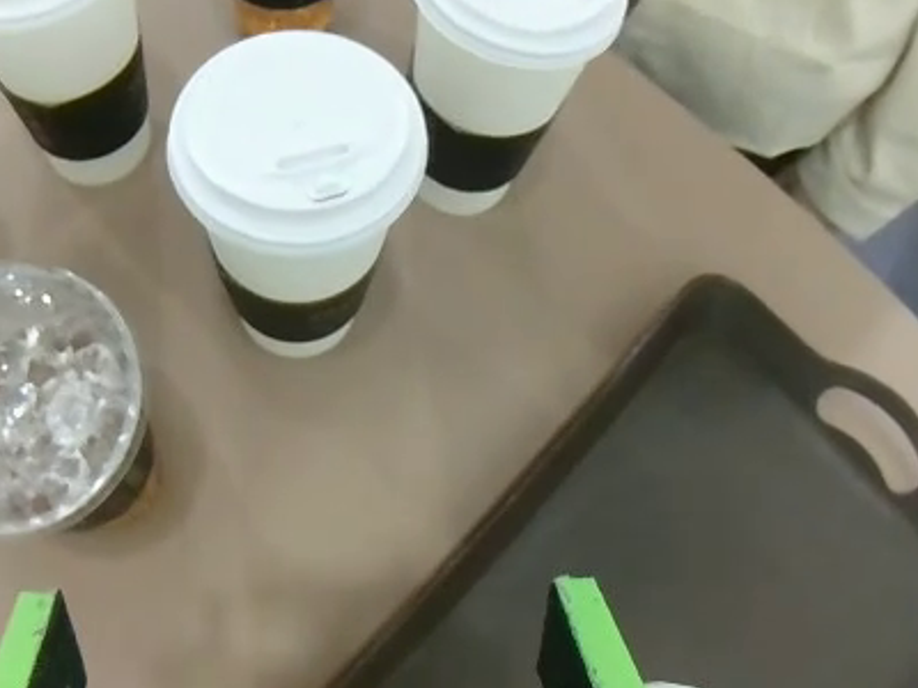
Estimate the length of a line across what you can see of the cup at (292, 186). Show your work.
Real size ≈ 8.1 cm
Opposite edges: (171, 127), (386, 232)
Size in pixels = √((386 − 171)² + (232 − 127)²) = 239 px
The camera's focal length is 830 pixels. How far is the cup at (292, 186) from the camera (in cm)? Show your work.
Distance from the camera = focal length × real size ÷ size in pixels = 830 × 8.1 ÷ 239 = 28.1 cm
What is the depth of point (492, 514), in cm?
37.3
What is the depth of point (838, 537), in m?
0.413
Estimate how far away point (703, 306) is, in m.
0.431
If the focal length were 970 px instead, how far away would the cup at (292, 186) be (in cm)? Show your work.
Distance from the camera = focal length × real size ÷ size in pixels = 970 × 8.1 ÷ 239 = 32.9 cm
